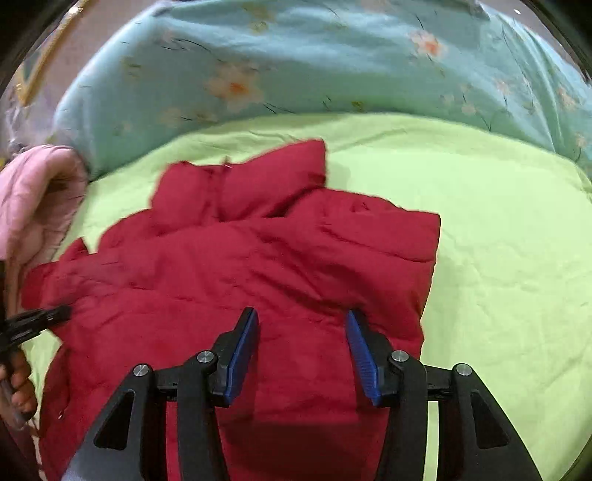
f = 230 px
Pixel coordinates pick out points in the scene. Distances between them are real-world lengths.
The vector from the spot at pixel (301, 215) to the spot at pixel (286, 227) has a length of 7.4cm.
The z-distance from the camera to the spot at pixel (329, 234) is 13.3cm.
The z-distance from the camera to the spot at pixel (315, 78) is 26.9cm.
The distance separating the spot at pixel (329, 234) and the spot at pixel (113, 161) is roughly 62.4cm.
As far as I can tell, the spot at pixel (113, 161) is 41.2cm from the camera.
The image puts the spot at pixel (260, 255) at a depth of 14.7cm.
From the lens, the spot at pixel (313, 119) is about 32.4cm away.
